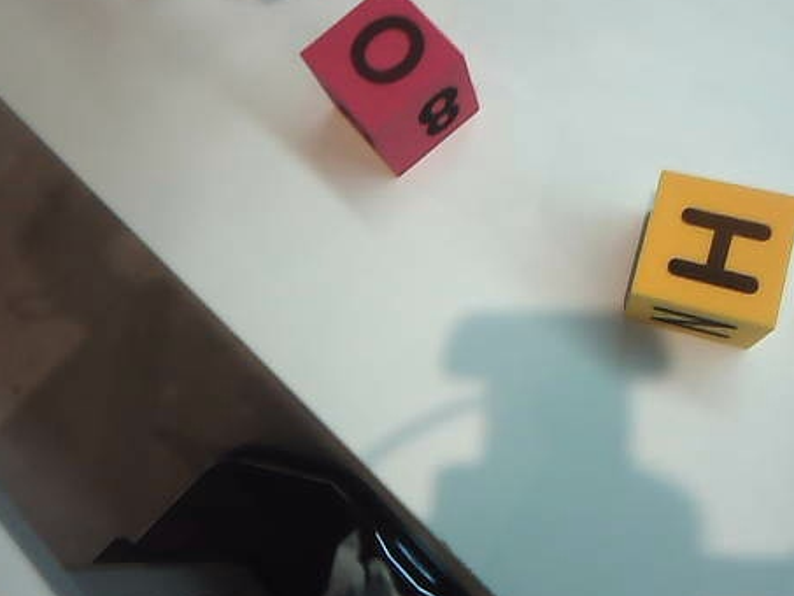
Operator: Suppose two grippers wait at opposite side edges of the image. Which one, left or right, has the longer reach to the H-topped yellow block near [716, 242]?
Robot: Left.
Operator: Starting at the middle of the photo, does the path to the H-topped yellow block near [716, 242] head towards or away from the left border?
Robot: Away from.
